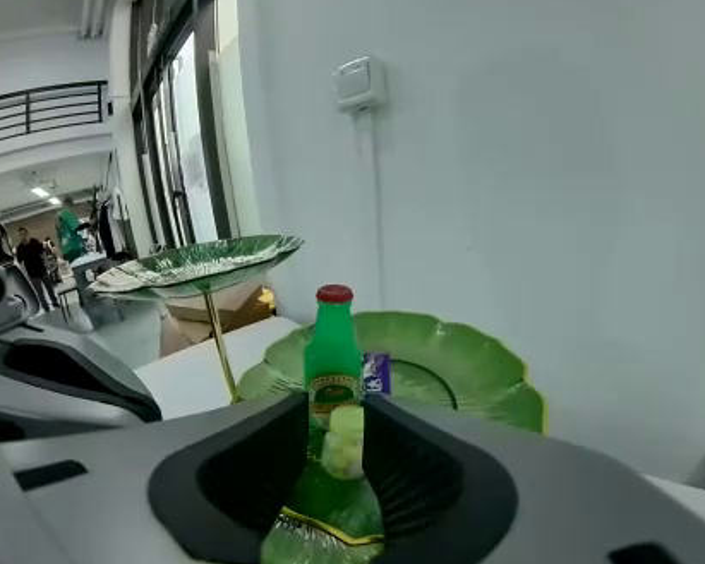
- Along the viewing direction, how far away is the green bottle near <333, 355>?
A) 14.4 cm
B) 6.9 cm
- A
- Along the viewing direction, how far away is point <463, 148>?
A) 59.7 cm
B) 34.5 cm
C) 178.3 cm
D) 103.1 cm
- B
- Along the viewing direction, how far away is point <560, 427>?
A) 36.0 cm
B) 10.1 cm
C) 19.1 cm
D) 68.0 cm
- A
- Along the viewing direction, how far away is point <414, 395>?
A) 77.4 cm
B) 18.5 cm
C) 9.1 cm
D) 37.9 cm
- B
